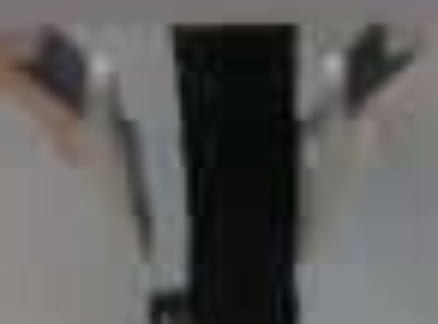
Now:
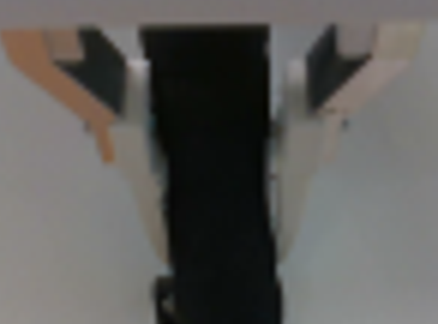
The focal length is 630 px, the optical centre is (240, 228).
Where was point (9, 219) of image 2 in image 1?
out of view
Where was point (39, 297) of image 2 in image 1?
out of view
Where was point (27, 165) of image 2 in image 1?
out of view
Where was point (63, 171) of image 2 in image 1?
out of view
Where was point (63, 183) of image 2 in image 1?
out of view
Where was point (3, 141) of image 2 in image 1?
out of view
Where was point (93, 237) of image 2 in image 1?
out of view
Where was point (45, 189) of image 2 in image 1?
out of view
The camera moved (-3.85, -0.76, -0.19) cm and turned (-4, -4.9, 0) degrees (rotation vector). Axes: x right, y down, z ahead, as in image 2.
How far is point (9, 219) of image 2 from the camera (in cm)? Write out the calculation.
In image 1: out of view, so can't triangulate
Depth by eye ~ 23.5 cm
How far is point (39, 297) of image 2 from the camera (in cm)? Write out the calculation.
In image 1: out of view, so can't triangulate
Depth by eye ~ 24.9 cm
